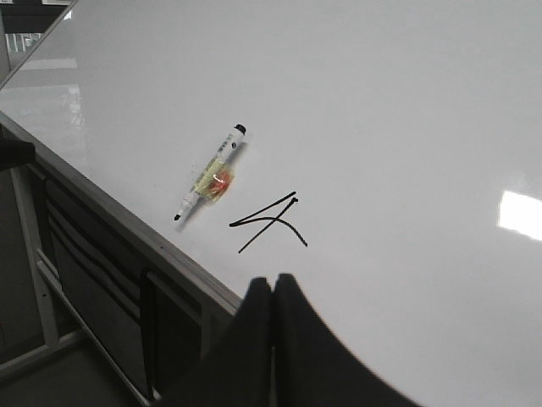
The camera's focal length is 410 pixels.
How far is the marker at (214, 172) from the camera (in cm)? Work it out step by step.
Actual size ~ 12.5 cm
Opposite edges: (183, 217), (245, 129)
Size in the image = sqrt((245 - 183)**2 + (217 - 129)**2) = 108 px
Depth = focal length * actual size / size in the image = 410 * 12.5 / 108 = 47.5 cm
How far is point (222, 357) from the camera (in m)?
0.075
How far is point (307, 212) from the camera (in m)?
0.415
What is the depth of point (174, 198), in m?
0.503
